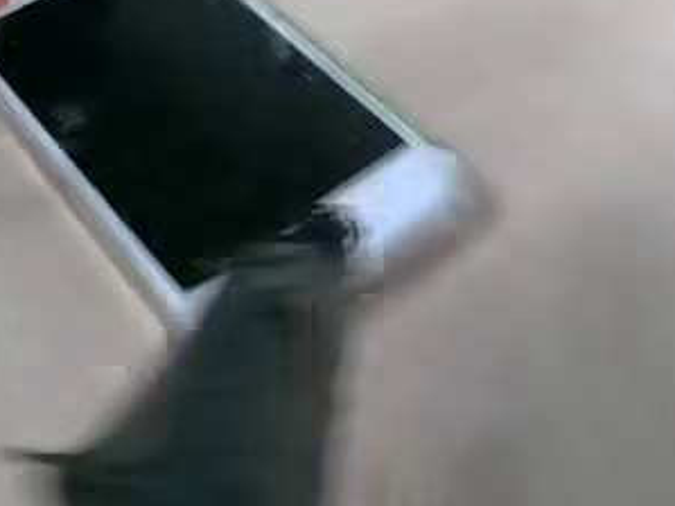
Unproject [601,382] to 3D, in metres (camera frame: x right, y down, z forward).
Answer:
(0.037, 0.018, 0.123)

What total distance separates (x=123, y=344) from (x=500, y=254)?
0.063 m

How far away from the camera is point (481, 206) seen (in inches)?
5.83

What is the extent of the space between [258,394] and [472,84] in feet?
0.363

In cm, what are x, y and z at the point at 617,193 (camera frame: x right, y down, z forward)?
(4.7, -1.0, 14.5)

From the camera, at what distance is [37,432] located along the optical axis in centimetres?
14.3

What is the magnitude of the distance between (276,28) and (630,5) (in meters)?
0.074

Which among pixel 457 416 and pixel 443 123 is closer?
pixel 457 416

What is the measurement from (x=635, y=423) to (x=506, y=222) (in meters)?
0.041

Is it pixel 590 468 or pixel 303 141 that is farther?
pixel 303 141

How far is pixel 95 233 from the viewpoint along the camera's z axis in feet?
0.534

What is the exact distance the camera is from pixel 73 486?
66mm

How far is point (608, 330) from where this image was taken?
128 mm

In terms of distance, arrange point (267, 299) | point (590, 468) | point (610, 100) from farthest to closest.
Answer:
1. point (610, 100)
2. point (590, 468)
3. point (267, 299)

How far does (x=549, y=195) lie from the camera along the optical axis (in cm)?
14.7

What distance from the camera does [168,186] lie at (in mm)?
164

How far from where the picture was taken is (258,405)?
0.226ft

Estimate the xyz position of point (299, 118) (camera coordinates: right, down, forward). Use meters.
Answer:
(-0.007, -0.025, 0.169)

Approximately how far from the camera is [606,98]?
0.159 m

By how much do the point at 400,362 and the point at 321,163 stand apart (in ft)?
0.149

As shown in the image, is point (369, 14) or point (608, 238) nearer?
point (608, 238)

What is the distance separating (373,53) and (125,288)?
0.066 m

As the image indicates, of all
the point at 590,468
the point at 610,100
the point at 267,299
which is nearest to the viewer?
the point at 267,299
